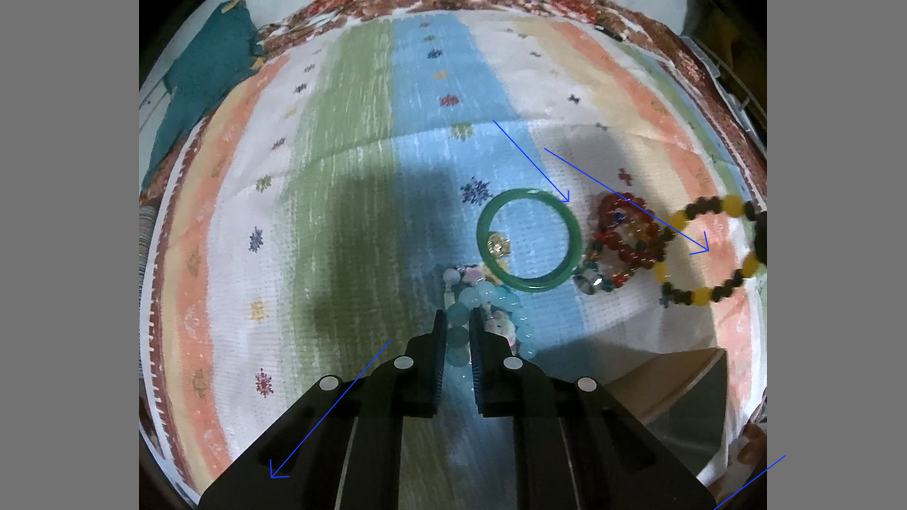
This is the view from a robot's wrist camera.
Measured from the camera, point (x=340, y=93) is 21 centimeters away.
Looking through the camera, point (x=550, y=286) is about 15 centimeters away.
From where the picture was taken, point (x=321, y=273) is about 15 centimeters away.
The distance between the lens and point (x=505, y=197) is 17 centimeters.
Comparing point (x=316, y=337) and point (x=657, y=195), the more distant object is point (x=657, y=195).
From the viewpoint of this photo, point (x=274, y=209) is 16 centimeters away.
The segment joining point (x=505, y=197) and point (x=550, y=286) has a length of 7 centimeters.
